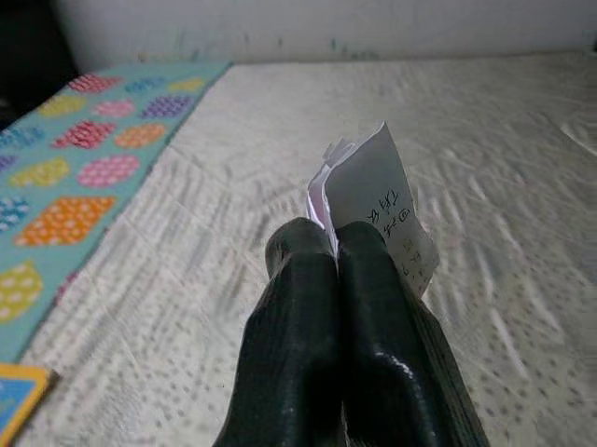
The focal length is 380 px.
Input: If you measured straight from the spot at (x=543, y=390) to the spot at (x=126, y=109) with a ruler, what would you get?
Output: The segment joining the spot at (x=543, y=390) and the spot at (x=126, y=109) has a length of 1.107 meters.
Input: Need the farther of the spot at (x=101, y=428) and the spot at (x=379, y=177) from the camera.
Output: In terms of distance to the camera, between the spot at (x=101, y=428) and the spot at (x=379, y=177) the larger belongs to the spot at (x=101, y=428).
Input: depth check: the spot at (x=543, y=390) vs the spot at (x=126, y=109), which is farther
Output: Of the spot at (x=543, y=390) and the spot at (x=126, y=109), the one sitting further away is the spot at (x=126, y=109).
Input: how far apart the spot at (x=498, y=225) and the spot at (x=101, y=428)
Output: As the crow flies, the spot at (x=498, y=225) to the spot at (x=101, y=428) is 0.600 meters.
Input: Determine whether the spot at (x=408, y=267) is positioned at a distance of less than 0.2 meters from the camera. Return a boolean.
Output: true
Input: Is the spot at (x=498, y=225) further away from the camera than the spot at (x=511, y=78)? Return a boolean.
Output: false
